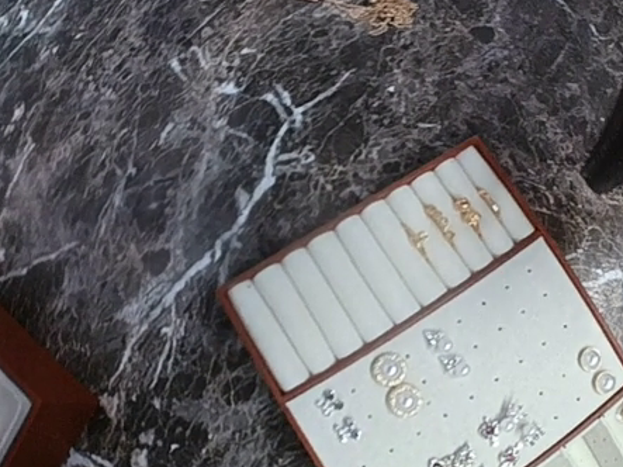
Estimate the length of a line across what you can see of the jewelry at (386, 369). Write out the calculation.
Actual span ≈ 1.6 cm
Endpoints: (370, 369), (405, 369)
Span in the image = 405 - 370 = 35 px
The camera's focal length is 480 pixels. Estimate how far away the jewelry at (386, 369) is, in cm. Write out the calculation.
Distance from the camera = focal length × actual span / span in the image = 480 × 1.6 / 35 = 21.9 cm
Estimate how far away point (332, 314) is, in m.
0.222
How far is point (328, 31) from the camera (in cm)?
29.3
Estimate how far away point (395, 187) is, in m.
0.236
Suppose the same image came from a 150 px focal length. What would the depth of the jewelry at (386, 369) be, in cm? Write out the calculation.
Distance from the camera = focal length × actual span / span in the image = 150 × 1.6 / 35 = 6.9 cm
